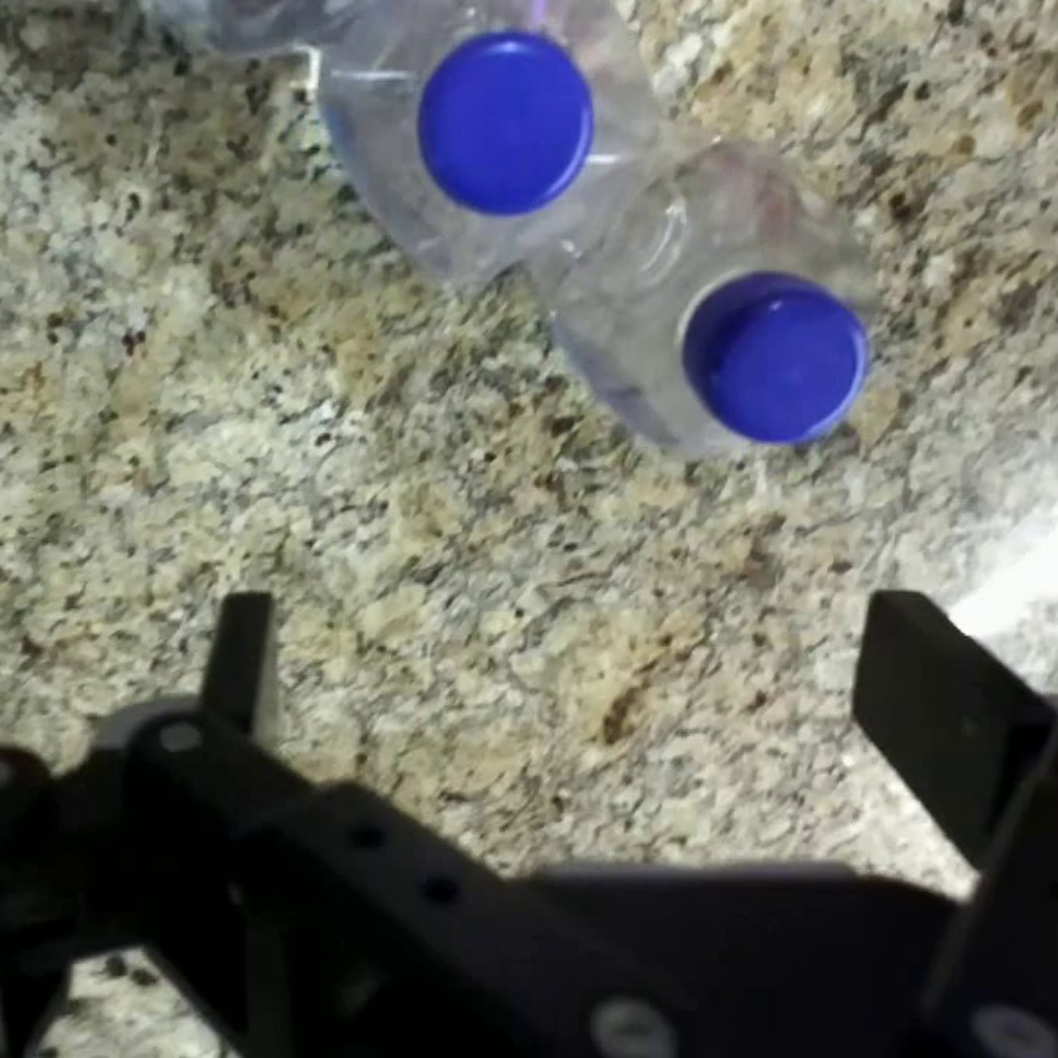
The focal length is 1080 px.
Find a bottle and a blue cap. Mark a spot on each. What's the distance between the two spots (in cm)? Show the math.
Bottle: at (710, 303), depth ≈ 20.3 cm
Blue cap: at (507, 115), depth ≈ 17.9 cm
Difference across the image ≈ 4.9 cm
Depth difference = 20.3 - 17.9 = 2.4 cm
Distance = √(difference across the image² + depth difference²) = √(4.9² + 2.4²) = 5.5 cm
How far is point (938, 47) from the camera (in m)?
0.333
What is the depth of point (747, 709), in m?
0.432
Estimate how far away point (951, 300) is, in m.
0.364
